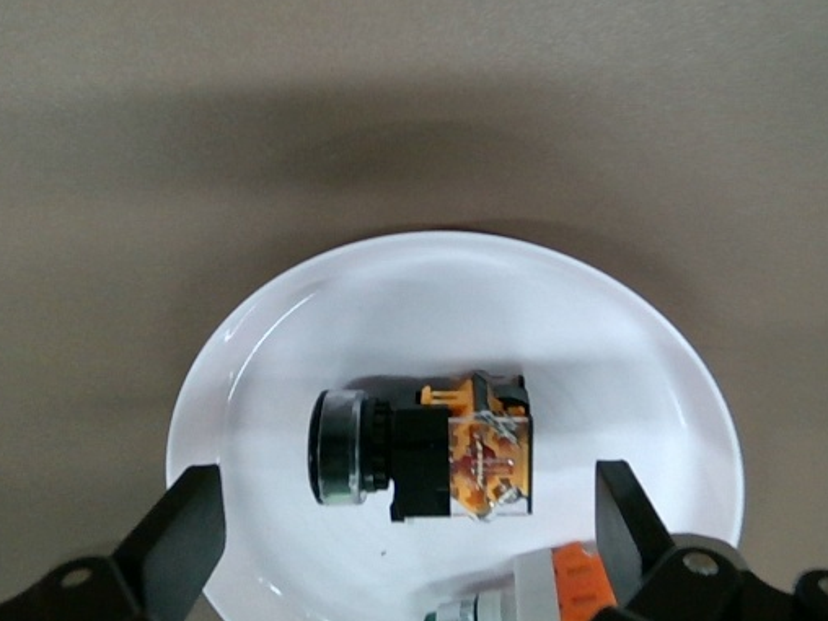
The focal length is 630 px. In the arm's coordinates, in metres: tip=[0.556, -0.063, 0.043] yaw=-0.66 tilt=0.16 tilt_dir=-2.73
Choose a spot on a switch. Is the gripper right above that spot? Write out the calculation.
Switch: pixel (422, 445)
Where the gripper would land: (419, 424)
Gap right in the picture ~ 0.001 m
Gap up in the picture ~ -0.006 m
Picture right, in the arm's axes = (cos(yaw), sin(yaw)) = (cos(-0.66), sin(-0.66)) = (0.790, -0.613)
Picture up, in the arm's axes = (-sin(yaw), cos(yaw)) = (0.613, 0.790)
Move = gap right * picture right + gap up * picture up = 0.001 * (0.790, -0.613) + (-0.006) * (0.613, 0.790) = (-0.003, -0.005) m
Target = tip + move = (0.556, -0.063) + (-0.003, -0.005) = (0.553, -0.068) m
Distance to move = sqrt((-0.003)**2 + (-0.005)**2) = 0.006 m
Lined up (within 0.02 m)? 0.006 < 0.02, so yes
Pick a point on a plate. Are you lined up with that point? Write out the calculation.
Plate: pixel (416, 299)
Where the gripper would land: (419, 424)
Gap right in the picture ~ -0.002 m
Gap up in the picture ~ 0.032 m
Picture right, in the arm's axes = (cos(yaw), sin(yaw)) = (cos(-0.66), sin(-0.66)) = (0.790, -0.613)
Picture up, in the arm's axes = (-sin(yaw), cos(yaw)) = (0.613, 0.790)
Move = gap right * picture right + gap up * picture up = -0.002 * (0.790, -0.613) + 0.032 * (0.613, 0.790) = (0.018, 0.027) m
Target = tip + move = (0.556, -0.063) + (0.018, 0.027) = (0.574, -0.036) m
Distance to move = sqrt(0.018**2 + 0.027**2) = 0.032 m
Lined up (within 0.02 m)? 0.032 >= 0.02, so no
